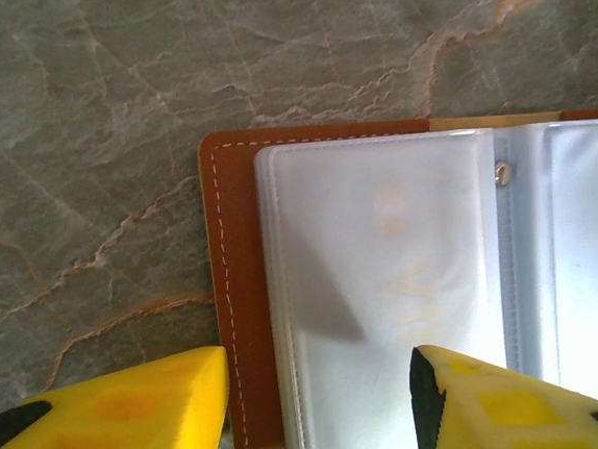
the reddish-brown stitched leather card holder @ [235, 278] gripper-relative location: Left by 18 millimetres, up by 17 millimetres, forward by 11 millimetres.
